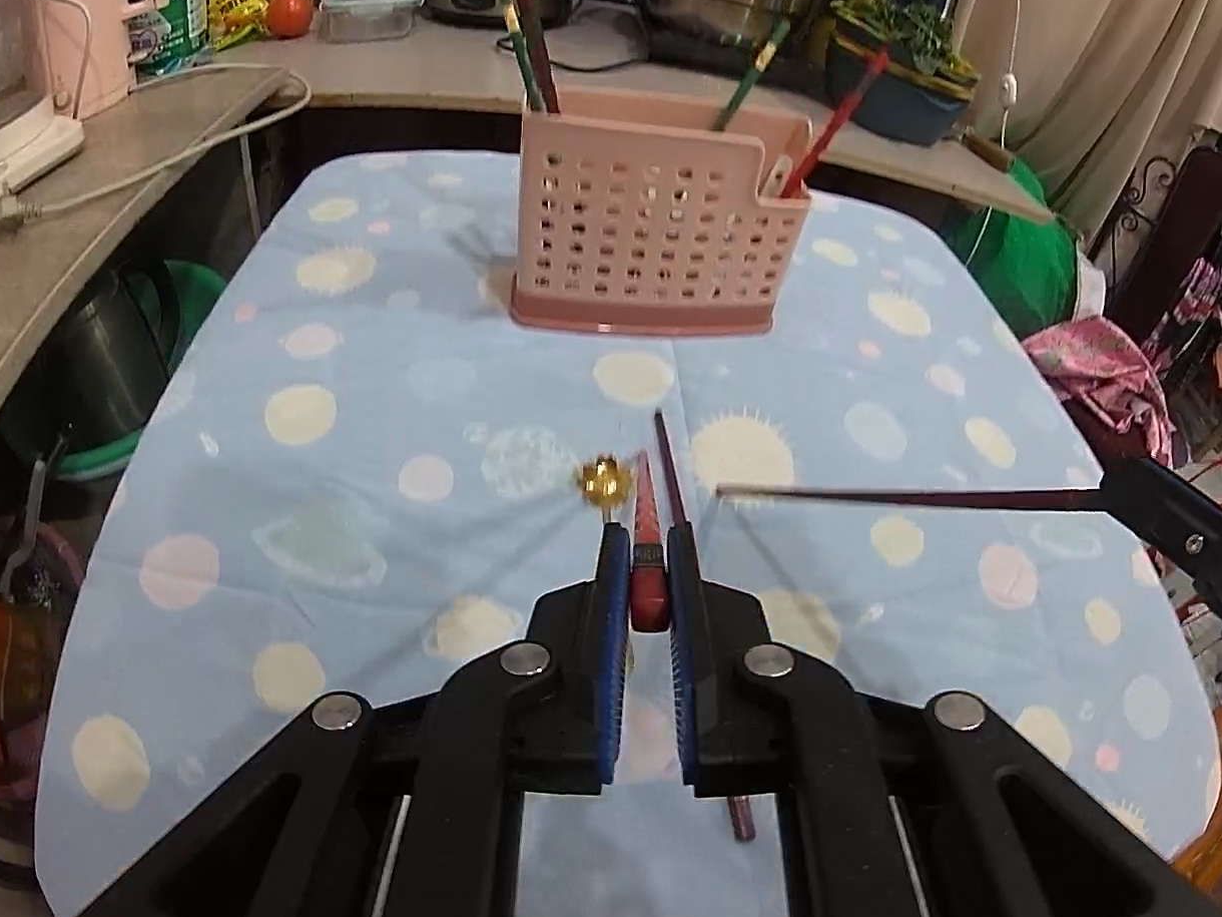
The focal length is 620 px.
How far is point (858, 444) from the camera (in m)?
0.37
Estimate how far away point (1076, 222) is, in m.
1.17
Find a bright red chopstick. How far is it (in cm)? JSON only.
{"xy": [876, 65], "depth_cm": 36.3}
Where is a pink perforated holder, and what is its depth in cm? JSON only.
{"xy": [648, 227], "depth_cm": 36.1}
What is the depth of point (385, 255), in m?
0.43
